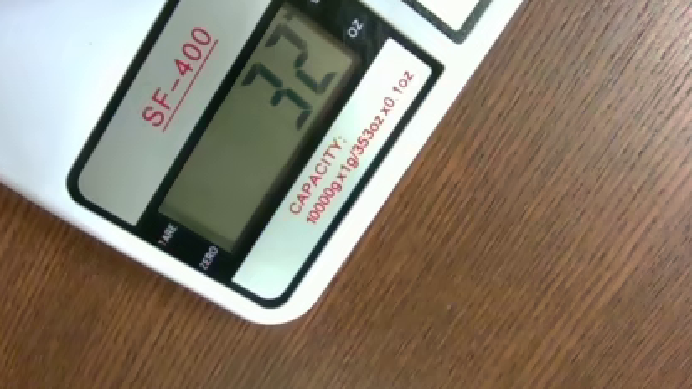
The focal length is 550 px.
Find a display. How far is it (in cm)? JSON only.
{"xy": [289, 84], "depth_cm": 11.7}
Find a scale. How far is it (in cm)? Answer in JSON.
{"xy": [200, 96], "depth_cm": 11.5}
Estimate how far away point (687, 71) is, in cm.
13.7
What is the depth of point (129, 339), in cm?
14.8
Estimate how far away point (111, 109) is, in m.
0.113
